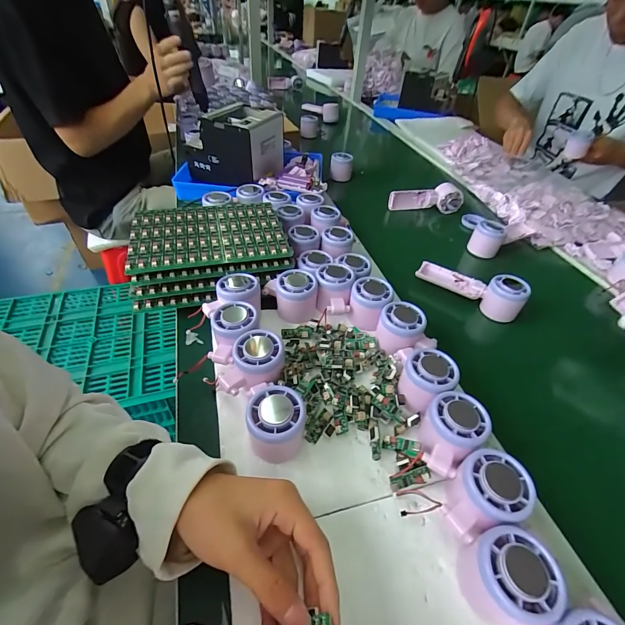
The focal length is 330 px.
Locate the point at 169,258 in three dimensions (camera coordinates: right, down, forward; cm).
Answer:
(-19.3, -7.3, 44.6)

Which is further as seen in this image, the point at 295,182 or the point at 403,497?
the point at 295,182

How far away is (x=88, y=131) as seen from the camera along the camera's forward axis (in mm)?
732

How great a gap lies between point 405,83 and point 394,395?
4.400 feet

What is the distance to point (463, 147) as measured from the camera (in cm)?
97.3

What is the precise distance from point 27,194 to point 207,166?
0.832 meters

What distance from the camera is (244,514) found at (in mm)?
235

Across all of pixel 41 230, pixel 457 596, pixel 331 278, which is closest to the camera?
pixel 457 596

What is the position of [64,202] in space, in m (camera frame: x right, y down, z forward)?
(-0.691, -0.307, 0.921)

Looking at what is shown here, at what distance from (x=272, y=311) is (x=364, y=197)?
1.565ft

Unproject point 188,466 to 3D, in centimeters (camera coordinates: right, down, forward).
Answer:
(-9.8, 12.1, 26.0)

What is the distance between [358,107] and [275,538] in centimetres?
156.1

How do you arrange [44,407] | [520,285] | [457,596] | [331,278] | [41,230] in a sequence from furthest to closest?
[41,230] → [520,285] → [331,278] → [44,407] → [457,596]

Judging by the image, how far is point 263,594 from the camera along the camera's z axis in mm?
216

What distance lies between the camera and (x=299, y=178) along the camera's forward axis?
690 mm

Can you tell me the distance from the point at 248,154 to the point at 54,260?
138.6cm

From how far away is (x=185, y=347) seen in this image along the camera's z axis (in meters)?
0.440

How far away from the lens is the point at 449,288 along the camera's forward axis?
1.779ft

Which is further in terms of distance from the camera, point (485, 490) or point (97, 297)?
point (97, 297)

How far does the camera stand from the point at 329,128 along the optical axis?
120.7cm

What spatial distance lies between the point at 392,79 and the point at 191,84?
1044 millimetres

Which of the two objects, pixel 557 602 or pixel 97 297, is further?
pixel 97 297

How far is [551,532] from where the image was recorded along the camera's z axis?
30.4 centimetres
